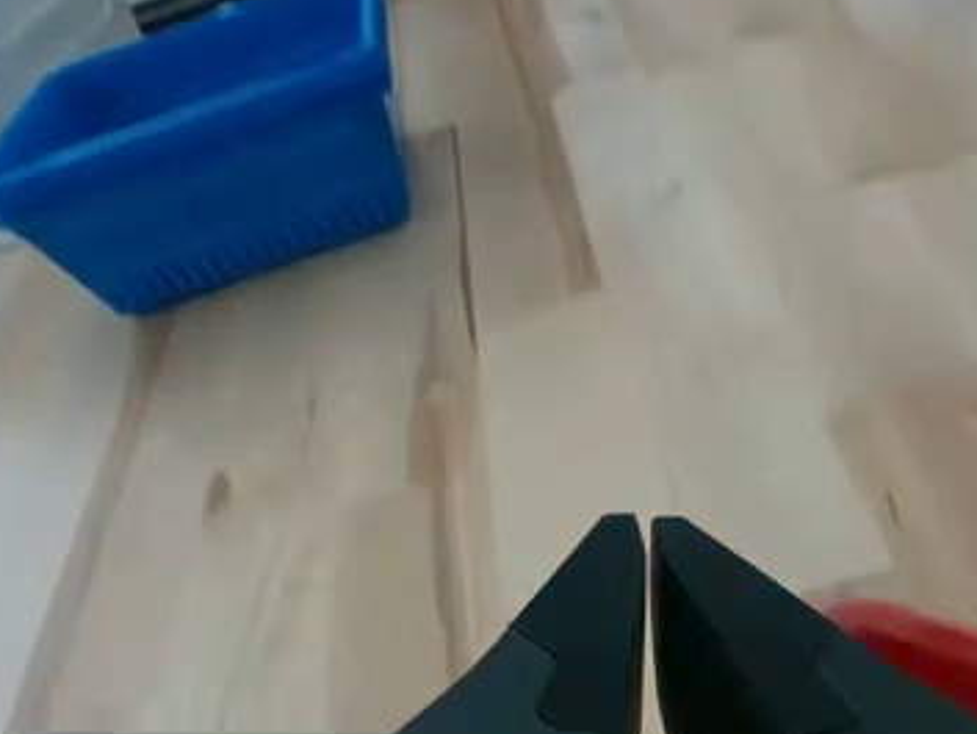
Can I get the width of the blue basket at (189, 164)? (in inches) 5.8 in.
